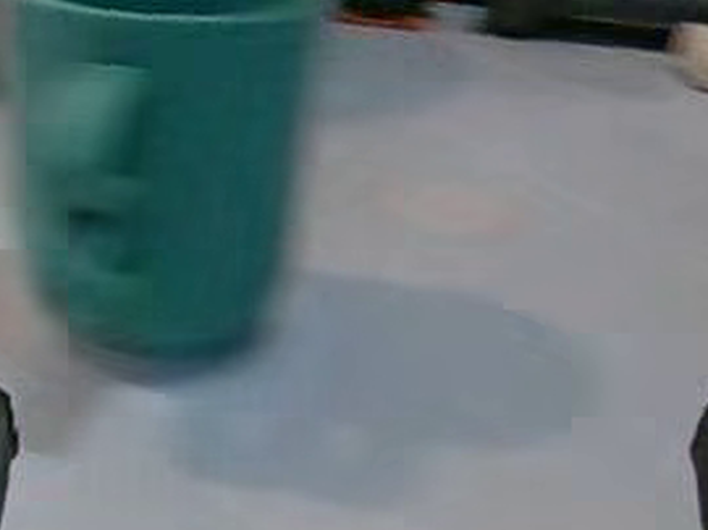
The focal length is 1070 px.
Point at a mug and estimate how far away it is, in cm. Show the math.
Position in the image: (161, 140)
Opposite edges: (11, 133), (294, 173)
Apparent span = √((294 − 11)² + (173 − 133)²) = 286 px
Physical span ≈ 6.9 cm
Depth = focal length × physical span ÷ apparent span = 1070 × 6.9 ÷ 286 = 25.8 cm
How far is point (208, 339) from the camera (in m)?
0.285
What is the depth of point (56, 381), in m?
0.279
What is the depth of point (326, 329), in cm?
31.3
